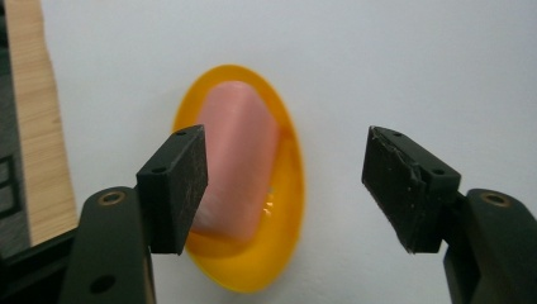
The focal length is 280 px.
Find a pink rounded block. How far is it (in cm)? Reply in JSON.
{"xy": [237, 158], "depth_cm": 14.1}
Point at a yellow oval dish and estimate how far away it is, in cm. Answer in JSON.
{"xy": [288, 190], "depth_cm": 16.8}
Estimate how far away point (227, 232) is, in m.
0.138
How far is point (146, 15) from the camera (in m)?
0.255
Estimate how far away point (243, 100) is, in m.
0.146
